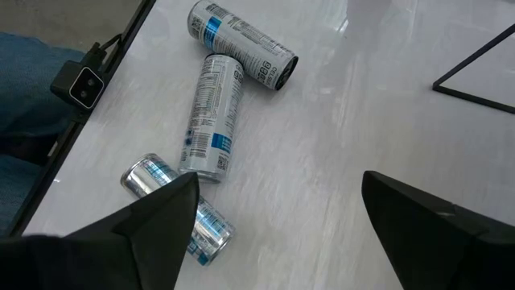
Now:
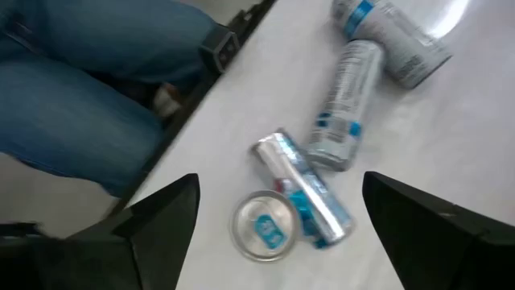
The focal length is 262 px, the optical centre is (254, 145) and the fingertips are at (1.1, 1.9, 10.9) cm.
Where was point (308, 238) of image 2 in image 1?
[194, 256]
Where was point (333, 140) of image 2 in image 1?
[198, 156]
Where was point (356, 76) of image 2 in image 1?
[213, 89]
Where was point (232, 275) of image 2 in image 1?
out of view
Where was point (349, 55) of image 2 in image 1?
[205, 70]
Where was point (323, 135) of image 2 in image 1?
[187, 153]
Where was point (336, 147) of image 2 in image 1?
[203, 161]
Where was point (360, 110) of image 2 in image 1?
[221, 121]
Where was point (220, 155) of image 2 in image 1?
[97, 191]
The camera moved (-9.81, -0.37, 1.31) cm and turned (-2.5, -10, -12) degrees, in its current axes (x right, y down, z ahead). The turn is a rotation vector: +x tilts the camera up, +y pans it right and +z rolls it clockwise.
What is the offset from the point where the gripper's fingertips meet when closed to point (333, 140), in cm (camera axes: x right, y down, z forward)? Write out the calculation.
Match in image 1: (198, 156)
Lens distortion: small
Corrected for the turn = (198, 156) rotated by (2.5, 10, 12) degrees = (244, 138)
Parallax in x = 244 − 333 = -89 px
Pixels from centre = 244 − 254 = -10 px
Depth = (focal length × move right − pixels from centre × move ahead) ÷ parallax = (262 × (-9.81) − (-10) × 1.31) ÷ (-89) = (-2570.22 − (-13.1)) ÷ (-89) = -2557.12 ÷ (-89) = 28.7 cm
Right of the camera = (x − centre x) × depth ÷ focal length = (333 − 254) × 28.7 ÷ 262 = 8.7 cm
Down from the camera = (y − centre y) × depth ÷ focal length = (140 − 145) × 28.7 ÷ 262 = -0.5 cm
Offset = (right, down, depth) − fingertips = (8.7, -0.5, 28.7) − (1.1, 1.9, 10.9) = (7.6, -2.4, 17.8) cm
Between the fingers? no
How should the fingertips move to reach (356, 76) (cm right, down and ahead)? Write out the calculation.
Match in image 1: (213, 89)
Lens distortion: small
Corrected for the turn = (213, 89) rotated by (2.5, 10, 12) degrees = (272, 75)
Parallax in x = 272 − 356 = -84 px
Pixels from centre = 272 − 254 = 18 px
Depth = (focal length × move right − pixels from centre × move ahead) ÷ parallax = (262 × (-9.81) − 18 × 1.31) ÷ (-84) = (-2570.22 − 23.58) ÷ (-84) = -2593.8 ÷ (-84) = 30.9 cm
Right of the camera ≈ 12.2 cm
Down from the camera ≈ -8.2 cm
Offset = (right, down, depth) − fingertips = (12.2, -8.2, 30.9) − (1.1, 1.9, 10.9) = (11.1, -10.1, 20.0) cm
Between the fingers? no
